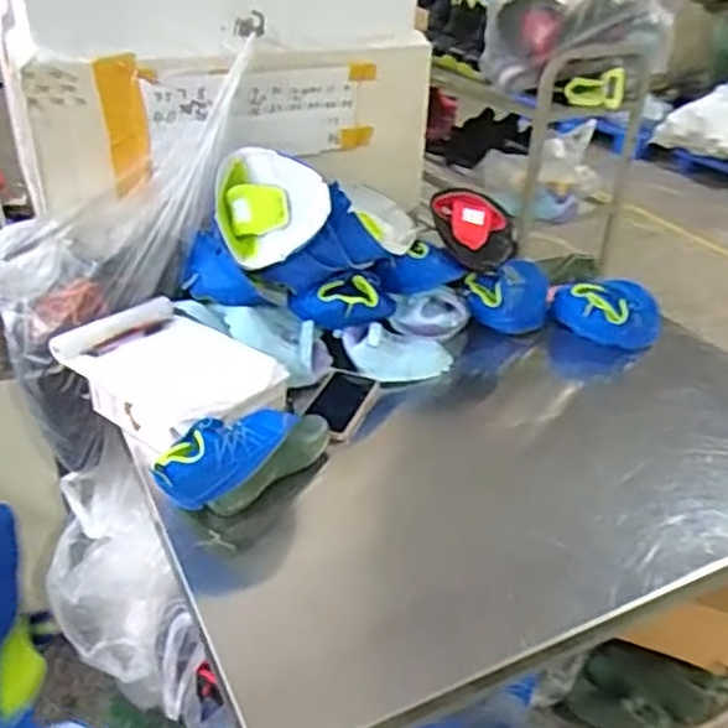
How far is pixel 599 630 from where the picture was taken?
856mm

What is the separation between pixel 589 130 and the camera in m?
1.887

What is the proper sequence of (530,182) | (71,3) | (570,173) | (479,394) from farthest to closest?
(570,173) → (530,182) → (479,394) → (71,3)

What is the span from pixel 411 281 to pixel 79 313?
529 mm

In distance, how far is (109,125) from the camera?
1.109 m

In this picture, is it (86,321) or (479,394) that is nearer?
(86,321)

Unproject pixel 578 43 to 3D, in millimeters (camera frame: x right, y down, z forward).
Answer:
(417, -621, 1510)

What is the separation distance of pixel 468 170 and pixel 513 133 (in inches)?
7.98

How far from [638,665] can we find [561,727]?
0.491 feet

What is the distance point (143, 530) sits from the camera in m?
1.241

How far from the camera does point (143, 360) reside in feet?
3.634

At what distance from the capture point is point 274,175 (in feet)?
3.768

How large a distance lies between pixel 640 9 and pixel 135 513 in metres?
1.333

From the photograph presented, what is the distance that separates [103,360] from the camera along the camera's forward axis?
1.095 meters

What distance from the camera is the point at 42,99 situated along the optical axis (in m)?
1.042

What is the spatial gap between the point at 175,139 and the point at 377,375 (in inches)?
18.49

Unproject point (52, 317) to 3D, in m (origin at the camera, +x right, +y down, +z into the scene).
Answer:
(-0.446, -0.066, 1.114)

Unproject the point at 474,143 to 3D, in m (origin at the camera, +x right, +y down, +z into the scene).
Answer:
(0.280, -0.558, 1.966)

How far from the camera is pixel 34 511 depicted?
1.480 m

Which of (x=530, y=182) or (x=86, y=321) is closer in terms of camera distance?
(x=86, y=321)

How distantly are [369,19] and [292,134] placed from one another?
22.9 cm

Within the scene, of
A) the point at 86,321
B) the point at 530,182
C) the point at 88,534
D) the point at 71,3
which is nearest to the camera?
the point at 71,3

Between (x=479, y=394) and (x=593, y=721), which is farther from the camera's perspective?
(x=479, y=394)
